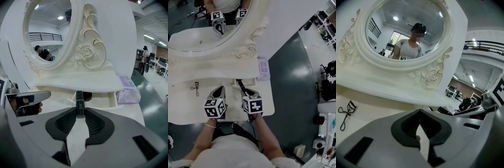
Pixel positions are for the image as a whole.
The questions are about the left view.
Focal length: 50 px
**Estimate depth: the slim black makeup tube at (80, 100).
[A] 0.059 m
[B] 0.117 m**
B

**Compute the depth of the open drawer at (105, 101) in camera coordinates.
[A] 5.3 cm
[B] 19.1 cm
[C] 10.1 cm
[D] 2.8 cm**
B

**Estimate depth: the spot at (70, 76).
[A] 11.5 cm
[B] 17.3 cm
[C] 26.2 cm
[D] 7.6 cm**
C

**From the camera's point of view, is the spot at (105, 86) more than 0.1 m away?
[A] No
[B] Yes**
B

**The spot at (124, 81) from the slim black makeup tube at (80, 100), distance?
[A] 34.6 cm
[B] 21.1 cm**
B

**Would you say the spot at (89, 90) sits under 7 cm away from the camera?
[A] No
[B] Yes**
A

